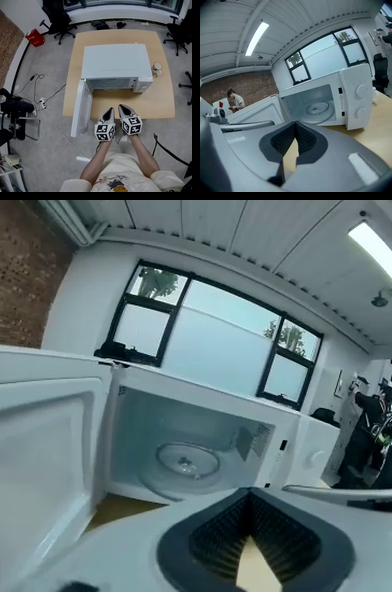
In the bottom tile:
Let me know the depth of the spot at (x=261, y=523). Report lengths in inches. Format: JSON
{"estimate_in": 3.1}

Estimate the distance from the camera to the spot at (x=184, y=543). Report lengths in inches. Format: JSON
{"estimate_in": 2.0}

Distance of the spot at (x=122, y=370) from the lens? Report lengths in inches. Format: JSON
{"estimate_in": 9.6}

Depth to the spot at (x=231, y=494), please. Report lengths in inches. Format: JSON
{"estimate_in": 3.5}

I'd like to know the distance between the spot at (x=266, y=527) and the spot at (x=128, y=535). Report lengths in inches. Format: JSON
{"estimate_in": 3.0}

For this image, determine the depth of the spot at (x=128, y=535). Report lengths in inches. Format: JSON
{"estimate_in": 2.2}

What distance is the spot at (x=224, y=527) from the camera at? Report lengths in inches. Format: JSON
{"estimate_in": 2.8}

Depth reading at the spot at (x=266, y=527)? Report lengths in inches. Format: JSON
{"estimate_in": 2.9}

